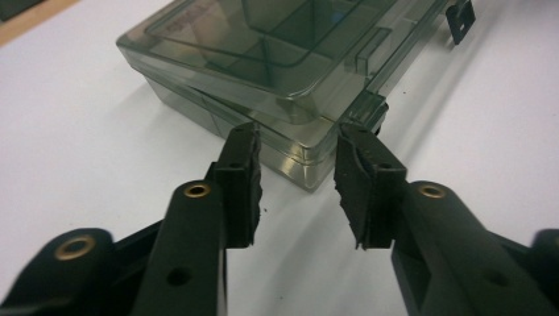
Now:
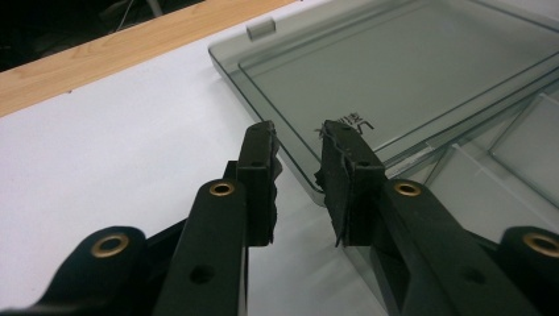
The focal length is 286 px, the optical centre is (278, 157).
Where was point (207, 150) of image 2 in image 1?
[63, 87]
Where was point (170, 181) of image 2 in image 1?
[37, 112]
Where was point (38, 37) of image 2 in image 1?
out of view
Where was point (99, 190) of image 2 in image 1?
out of view
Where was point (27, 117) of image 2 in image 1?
out of view
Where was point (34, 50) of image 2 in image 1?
out of view
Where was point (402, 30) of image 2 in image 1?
out of view
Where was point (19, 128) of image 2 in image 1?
out of view
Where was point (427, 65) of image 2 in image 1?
out of view
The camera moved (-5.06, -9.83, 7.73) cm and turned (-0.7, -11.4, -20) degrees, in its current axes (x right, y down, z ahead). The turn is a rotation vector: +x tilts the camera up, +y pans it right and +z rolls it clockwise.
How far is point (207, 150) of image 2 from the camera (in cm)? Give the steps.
Same point in image 1: (63, 87)
Lens distortion: small
With the camera's turn undone = (63, 87) rotated by (0.7, 11.4, 20) degrees = (172, 38)
Shift in y = 38 - 150 = -112 px
Pixels from centre = 38 - 157 = -119 px
Depth = (focal length · move down - pixels from centre · move ahead) / shift = (286 · (-9.83) - (-119) · 7.73) / (-112) = (-2811.38 - (-919.87)) / (-112) = -1891.51 / (-112) = 16.9 cm
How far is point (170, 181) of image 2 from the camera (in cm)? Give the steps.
Same point in image 1: (37, 112)
Lens distortion: small
With the camera's turn undone = (37, 112) rotated by (0.7, 11.4, 20) degrees = (145, 53)
Shift in y = 53 - 181 = -128 px
Pixels from centre = 53 - 157 = -104 px
Depth = (focal length · move down - pixels from centre · move ahead) / shift = (286 · (-9.83) - (-104) · 7.73) / (-128) = (-2811.38 - (-803.92)) / (-128) = -2007.46 / (-128) = 15.7 cm
